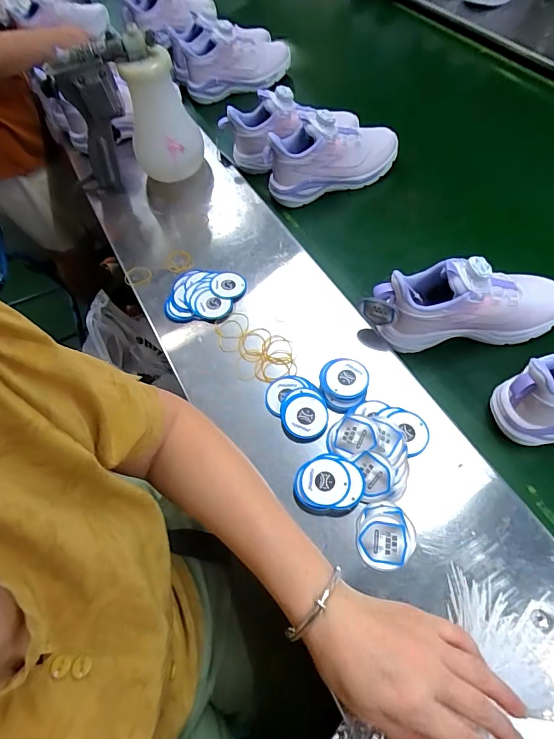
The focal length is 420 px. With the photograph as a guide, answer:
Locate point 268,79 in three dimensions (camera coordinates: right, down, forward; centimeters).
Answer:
(-1.7, -55.9, 81.2)

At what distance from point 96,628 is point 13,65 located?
0.955 meters

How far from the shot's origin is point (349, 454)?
0.432 m

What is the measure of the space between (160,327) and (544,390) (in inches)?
17.20

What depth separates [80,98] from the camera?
56.5cm

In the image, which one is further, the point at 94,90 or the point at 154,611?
the point at 94,90

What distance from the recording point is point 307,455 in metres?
0.448

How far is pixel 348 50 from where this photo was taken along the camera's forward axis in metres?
1.069

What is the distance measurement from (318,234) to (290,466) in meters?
0.371

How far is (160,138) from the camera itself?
62.9 cm

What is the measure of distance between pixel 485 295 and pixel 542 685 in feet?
1.145

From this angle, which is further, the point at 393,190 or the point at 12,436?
the point at 393,190

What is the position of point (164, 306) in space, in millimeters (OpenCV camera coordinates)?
(-150, -84, 560)

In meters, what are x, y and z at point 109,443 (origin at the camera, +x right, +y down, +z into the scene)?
(-0.118, 0.052, 0.296)

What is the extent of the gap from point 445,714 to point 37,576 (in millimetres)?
273

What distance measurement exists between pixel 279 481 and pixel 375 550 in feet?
0.365

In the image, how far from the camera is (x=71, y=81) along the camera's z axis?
544 millimetres

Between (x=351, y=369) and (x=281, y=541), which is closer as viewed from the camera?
(x=281, y=541)

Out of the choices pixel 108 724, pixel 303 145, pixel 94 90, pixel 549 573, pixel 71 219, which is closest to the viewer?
pixel 108 724

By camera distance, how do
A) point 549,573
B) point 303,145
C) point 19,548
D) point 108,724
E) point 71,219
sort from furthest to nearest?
point 71,219
point 303,145
point 549,573
point 108,724
point 19,548

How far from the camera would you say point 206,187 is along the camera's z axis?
685mm

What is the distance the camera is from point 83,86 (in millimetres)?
556

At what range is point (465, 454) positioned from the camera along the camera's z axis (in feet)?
1.421
